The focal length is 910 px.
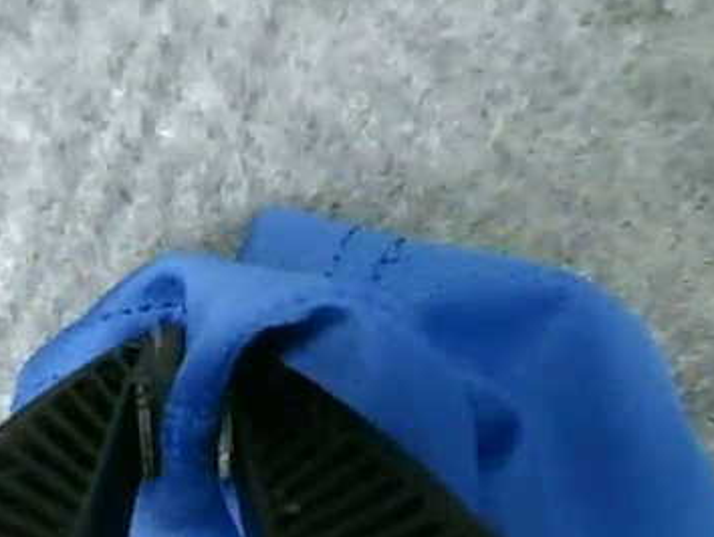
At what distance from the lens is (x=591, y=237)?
134 mm

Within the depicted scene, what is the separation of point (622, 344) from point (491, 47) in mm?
44

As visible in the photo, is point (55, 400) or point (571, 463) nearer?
point (55, 400)

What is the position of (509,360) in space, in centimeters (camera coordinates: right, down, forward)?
(2.1, 1.2, 13.1)

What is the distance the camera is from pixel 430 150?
127 mm

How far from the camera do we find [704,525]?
0.453 ft

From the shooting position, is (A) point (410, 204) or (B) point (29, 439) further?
(A) point (410, 204)

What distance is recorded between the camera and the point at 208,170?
4.85 inches

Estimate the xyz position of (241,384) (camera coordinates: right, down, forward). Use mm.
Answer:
(-15, 15, 120)

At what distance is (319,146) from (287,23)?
17 mm

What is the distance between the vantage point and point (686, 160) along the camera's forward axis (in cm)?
13.3

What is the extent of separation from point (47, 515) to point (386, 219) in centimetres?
6.0

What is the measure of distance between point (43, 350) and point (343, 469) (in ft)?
0.17

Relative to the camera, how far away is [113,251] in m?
0.12

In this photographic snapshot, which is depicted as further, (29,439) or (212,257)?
(212,257)

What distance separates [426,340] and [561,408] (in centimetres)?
2.1

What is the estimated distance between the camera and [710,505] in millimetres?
138

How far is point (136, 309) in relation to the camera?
124 mm

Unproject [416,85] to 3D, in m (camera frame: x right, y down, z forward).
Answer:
(0.008, -0.024, 0.124)

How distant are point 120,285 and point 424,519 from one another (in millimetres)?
54

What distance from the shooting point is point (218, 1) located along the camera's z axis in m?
0.12
